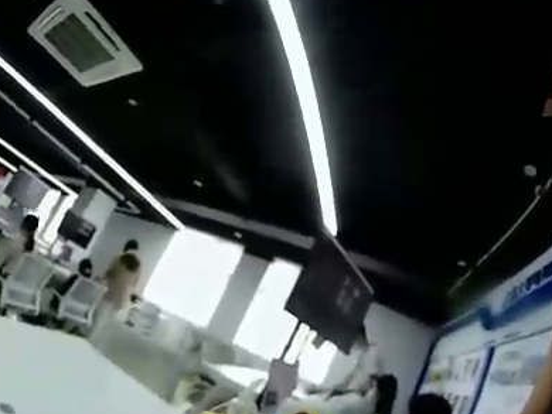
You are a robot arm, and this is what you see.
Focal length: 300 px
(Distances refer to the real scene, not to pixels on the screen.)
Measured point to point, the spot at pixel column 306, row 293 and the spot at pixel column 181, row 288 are 4632 mm apart.
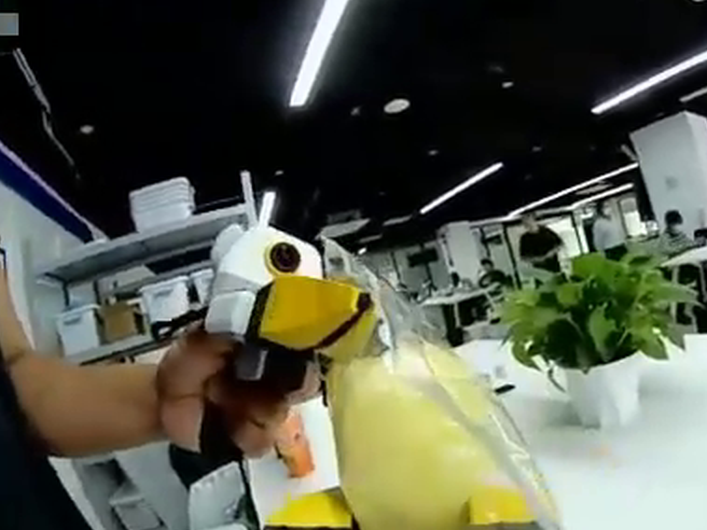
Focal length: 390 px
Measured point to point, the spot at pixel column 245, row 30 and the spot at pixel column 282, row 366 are 2687 mm apart.
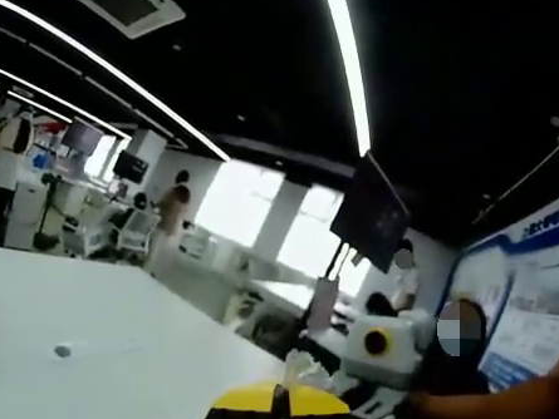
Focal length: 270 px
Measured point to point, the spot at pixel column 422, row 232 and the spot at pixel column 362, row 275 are 1299 mm apart.
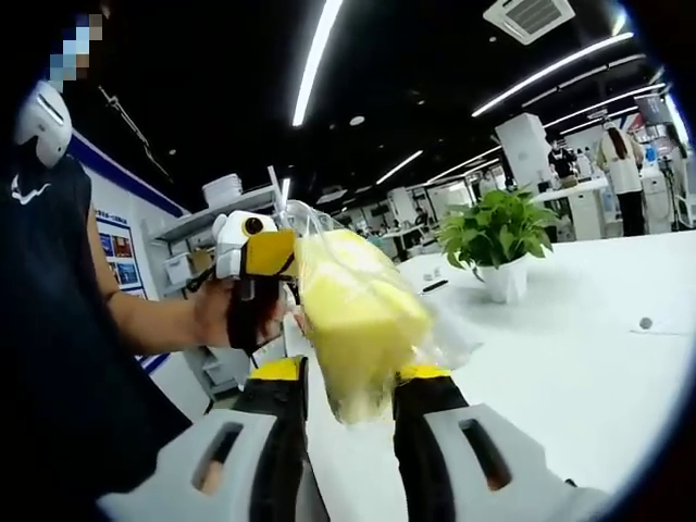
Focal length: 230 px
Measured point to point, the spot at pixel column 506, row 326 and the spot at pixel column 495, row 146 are 5889 mm apart.
